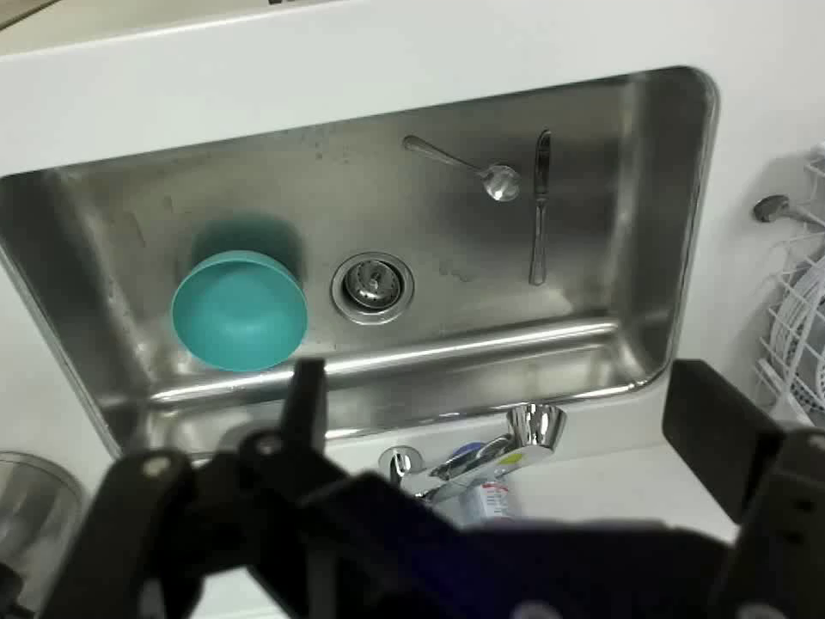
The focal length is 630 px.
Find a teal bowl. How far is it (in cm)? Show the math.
Location: (238, 302)
Edge pixels: (171, 310), (307, 310)
Apparent size = 307 - 171 = 136 px
True size: about 17.0 cm
Distance = focal length * true size / apparent size = 630 * 17.0 / 136 = 78.8 cm
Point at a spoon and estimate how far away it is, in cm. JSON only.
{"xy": [498, 177], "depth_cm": 78.0}
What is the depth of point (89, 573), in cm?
8.4
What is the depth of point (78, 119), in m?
0.57
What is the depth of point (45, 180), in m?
0.72
